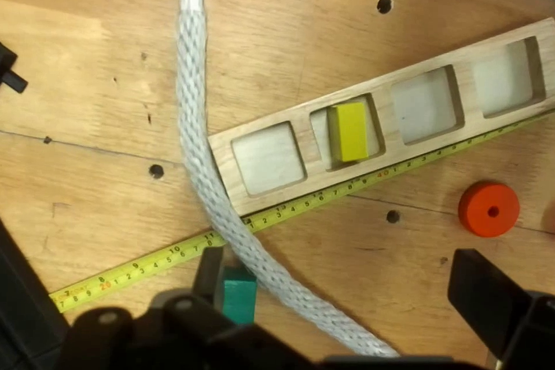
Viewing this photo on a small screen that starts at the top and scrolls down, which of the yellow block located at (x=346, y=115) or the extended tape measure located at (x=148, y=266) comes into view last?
the extended tape measure
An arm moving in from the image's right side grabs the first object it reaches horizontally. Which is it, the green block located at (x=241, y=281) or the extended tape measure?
the green block
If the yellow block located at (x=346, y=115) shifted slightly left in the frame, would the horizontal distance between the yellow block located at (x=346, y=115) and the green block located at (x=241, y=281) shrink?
yes
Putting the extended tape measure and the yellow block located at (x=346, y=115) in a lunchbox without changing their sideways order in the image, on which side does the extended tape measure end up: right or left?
left
